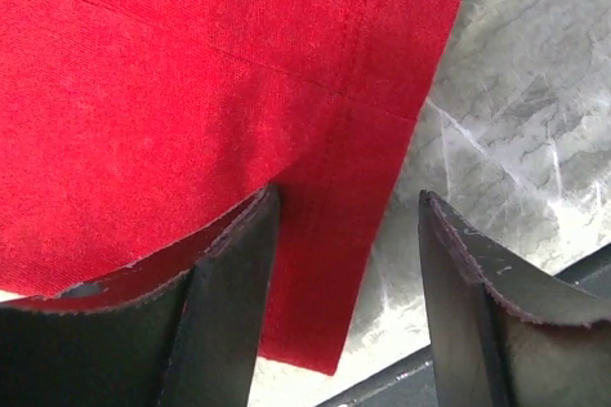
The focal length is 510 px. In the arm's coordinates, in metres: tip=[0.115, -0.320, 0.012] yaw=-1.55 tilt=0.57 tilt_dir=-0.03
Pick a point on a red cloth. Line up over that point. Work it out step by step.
Red cloth: at (204, 14)
Spot straight below the gripper: (346, 199)
Offset right in the picture ≈ -0.038 m
Offset up in the picture ≈ 0.054 m
Picture right, in the arm's axes = (cos(yaw), sin(yaw)) = (cos(-1.55), sin(-1.55)) = (0.021, -1.000)
Picture up, in the arm's axes = (-sin(yaw), cos(yaw)) = (1.000, 0.021)
Move = offset right · picture right + offset up · picture up = -0.038 · (0.021, -1.000) + 0.054 · (1.000, 0.021) = (0.053, 0.039) m
New position = tip + move = (0.115, -0.320) + (0.053, 0.039) = (0.168, -0.281) m
Distance to move = √(0.053² + 0.039²) = 0.066 m
Lined up before moving (within 0.02 m)? 0.066 ≥ 0.02, so no
